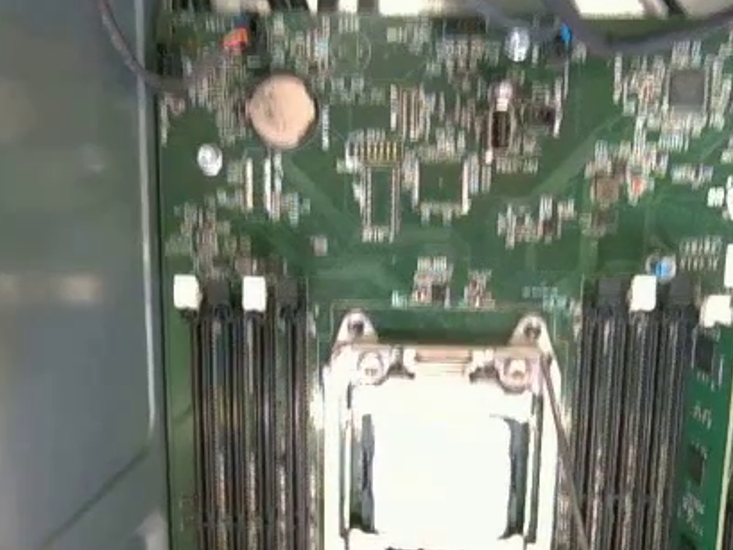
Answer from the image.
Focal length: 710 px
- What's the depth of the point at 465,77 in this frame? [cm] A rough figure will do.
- 22 cm
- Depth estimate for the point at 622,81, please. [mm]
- 218 mm
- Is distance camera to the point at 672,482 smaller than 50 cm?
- yes
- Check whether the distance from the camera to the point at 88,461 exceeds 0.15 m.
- yes
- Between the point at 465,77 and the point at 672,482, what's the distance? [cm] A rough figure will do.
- 15 cm
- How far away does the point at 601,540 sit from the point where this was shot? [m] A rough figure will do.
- 0.23 m
